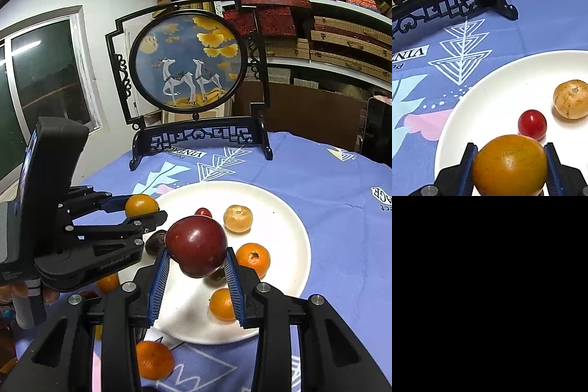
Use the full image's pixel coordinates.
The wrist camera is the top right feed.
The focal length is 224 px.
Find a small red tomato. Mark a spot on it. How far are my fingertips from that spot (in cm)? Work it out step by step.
Where the fingertips would meet: pixel (508, 152), depth ~ 13.1 cm
Small red tomato: pixel (532, 124), depth ~ 20.0 cm
Forward = object depth - fingertip depth = 20.0 - 13.1 = 6.9 cm
Right of the fingertips ~ 2.1 cm
Down from the fingertips ~ -0.7 cm
Straight-line distance = sqrt(forward**2 + right**2 + down**2) = sqrt(6.9**2 + 2.1**2 + (-0.7)**2) = 7.2 cm
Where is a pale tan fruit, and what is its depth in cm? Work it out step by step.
Location: (574, 99)
Edge pixels: (573, 79), (573, 120)
Size in pixels = 120 - 79 = 41 px
True size ~ 4.0 cm
Depth = focal length * true size / size in pixels = 224 * 4.0 / 41 = 21.9 cm
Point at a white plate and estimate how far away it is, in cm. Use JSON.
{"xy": [498, 88], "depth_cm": 24.6}
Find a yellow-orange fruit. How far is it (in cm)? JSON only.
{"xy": [509, 171], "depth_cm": 9.1}
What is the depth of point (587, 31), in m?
0.35
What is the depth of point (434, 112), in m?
0.27
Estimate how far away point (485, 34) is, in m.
0.39
